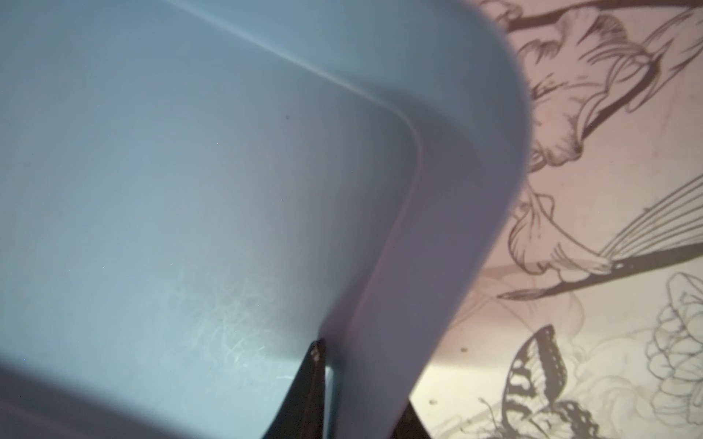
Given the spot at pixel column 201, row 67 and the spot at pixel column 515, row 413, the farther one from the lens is the spot at pixel column 515, row 413.
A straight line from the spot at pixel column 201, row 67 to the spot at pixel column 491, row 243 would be 11.1 centimeters long.
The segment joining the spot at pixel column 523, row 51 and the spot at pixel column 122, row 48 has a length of 13.0 centimeters.
